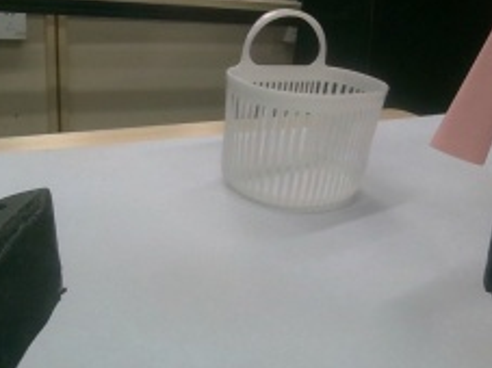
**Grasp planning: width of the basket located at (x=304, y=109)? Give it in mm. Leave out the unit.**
119

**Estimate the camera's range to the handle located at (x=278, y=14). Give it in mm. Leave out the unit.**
377

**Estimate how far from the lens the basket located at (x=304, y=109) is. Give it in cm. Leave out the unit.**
32.7

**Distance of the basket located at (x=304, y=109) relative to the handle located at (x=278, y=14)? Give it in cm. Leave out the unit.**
9.8

